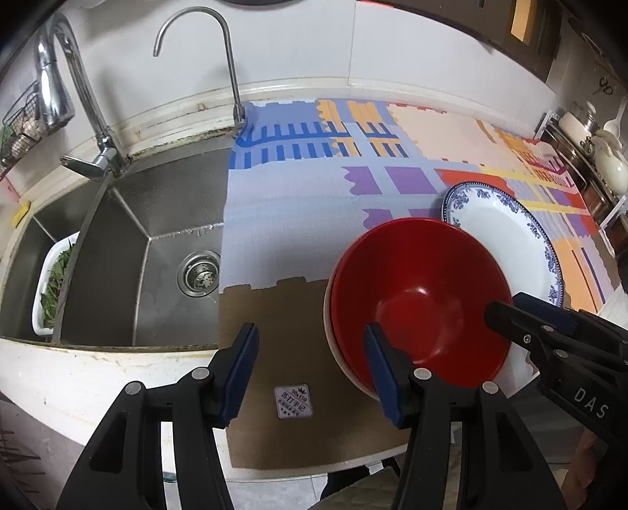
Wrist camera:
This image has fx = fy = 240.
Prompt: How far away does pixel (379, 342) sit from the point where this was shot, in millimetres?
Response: about 96 mm

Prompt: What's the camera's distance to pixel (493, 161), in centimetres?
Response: about 36.2 cm

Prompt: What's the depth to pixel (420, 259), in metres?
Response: about 0.169 m

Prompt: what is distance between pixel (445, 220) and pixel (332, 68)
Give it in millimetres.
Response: about 386 mm

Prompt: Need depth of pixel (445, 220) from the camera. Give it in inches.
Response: about 9.1 in

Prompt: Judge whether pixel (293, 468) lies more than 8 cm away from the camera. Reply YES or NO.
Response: YES

